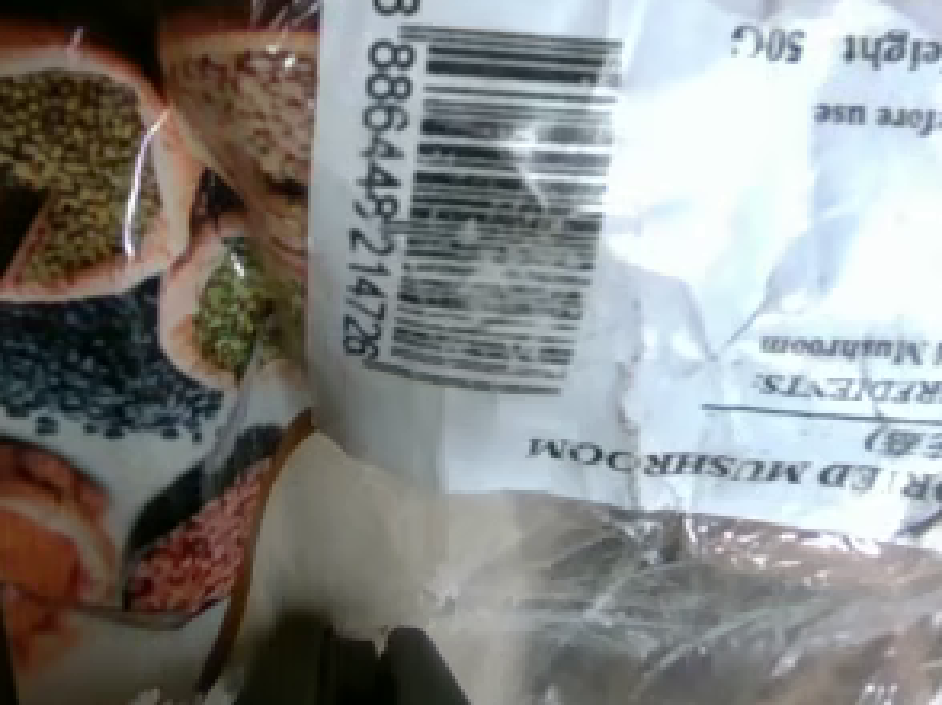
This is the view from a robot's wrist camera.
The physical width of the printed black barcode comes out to 1.6 cm.
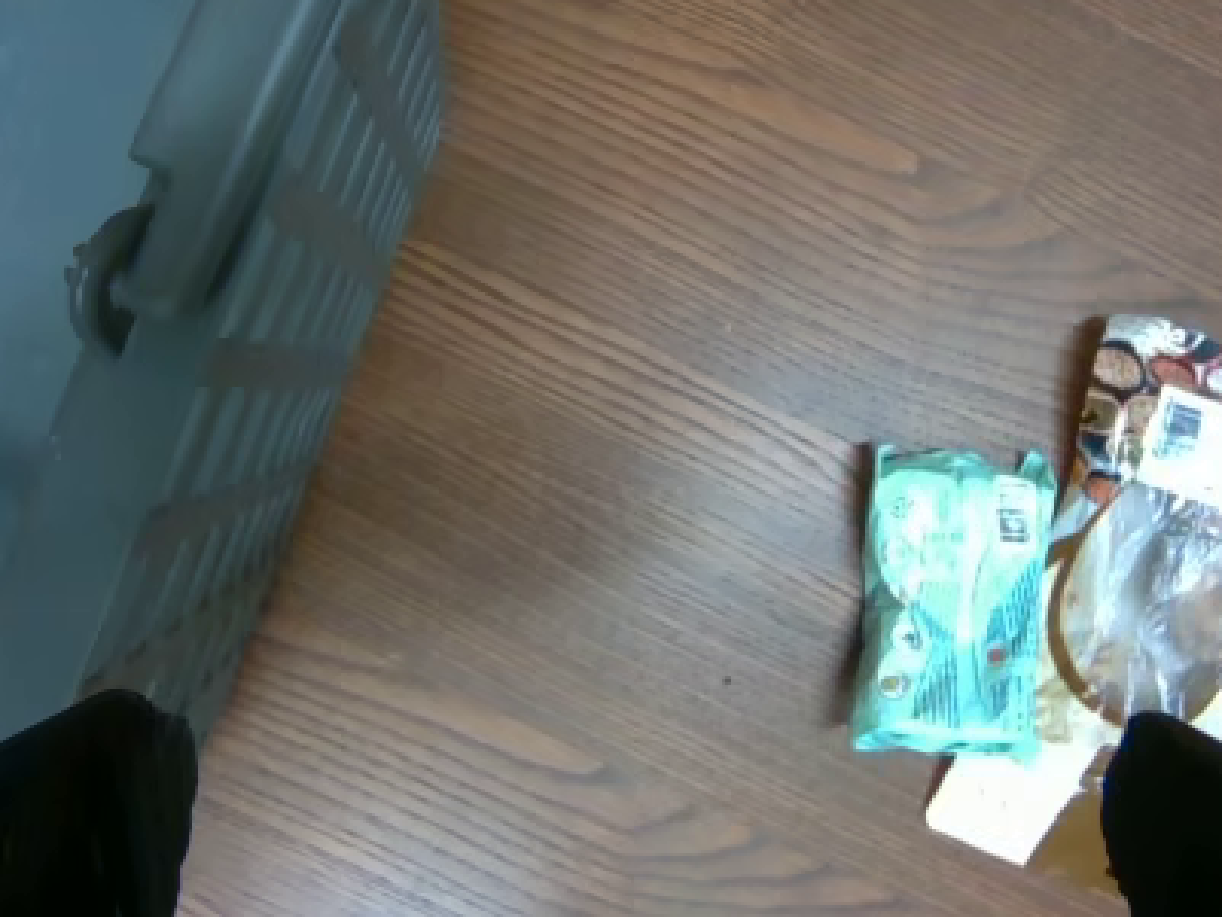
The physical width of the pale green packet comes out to 6.8 cm.
